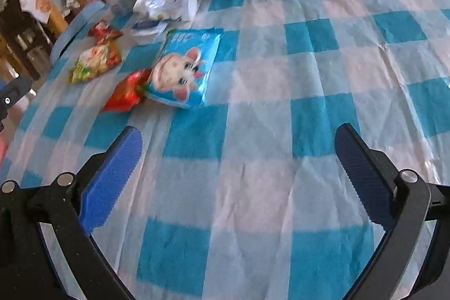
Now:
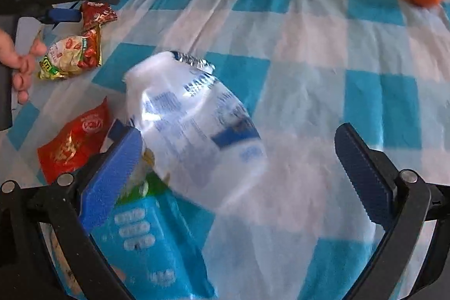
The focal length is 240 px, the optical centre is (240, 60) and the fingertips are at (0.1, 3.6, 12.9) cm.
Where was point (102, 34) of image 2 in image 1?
[116, 44]
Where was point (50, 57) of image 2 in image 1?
[82, 60]
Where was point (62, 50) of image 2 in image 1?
[90, 55]
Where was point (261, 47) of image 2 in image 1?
[231, 26]
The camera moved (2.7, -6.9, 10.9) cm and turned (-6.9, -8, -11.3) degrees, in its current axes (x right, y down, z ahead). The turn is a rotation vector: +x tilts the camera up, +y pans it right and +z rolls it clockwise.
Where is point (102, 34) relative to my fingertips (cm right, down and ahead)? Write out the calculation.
Same point in image 1: (116, 44)
Lens distortion: significant, but it mostly cancels in the depth
Corrected for the turn = (116, 44) rotated by (6.9, 8, 11.3) degrees = (162, -4)
Parallax in x = 162 - 102 = 60 px
Pixels from centre = 162 - 240 = -78 px
Depth = (focal length * move right - pixels from centre * move ahead) / parallax = (240 * 2.7 - (-78) * 10.9) / 60 = (648 - (-850.2)) / 60 = 1498.2 / 60 = 25.0 cm
Right of the camera ≈ -16.4 cm
Down from the camera ≈ -3.1 cm
Offset = (right, down, depth) - fingertips = (-16.4, -3.1, 25.0) - (0.1, 3.6, 12.9) = (-16.5, -6.7, 12.1) cm
Would the fingertips close on that exact spot? no
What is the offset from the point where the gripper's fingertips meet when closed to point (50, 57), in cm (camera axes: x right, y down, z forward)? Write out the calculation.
Same point in image 1: (82, 60)
Lens distortion: too large to triangulate
Estimated depth ≈ 19.4 cm
Right of the camera ≈ -20.0 cm
Down from the camera ≈ -0.4 cm
Offset = (right, down, depth) - fingertips = (-20.0, -0.4, 19.4) - (0.1, 3.6, 12.9) = (-20.1, -4.0, 6.5) cm
Would the fingertips close on that exact spot? no
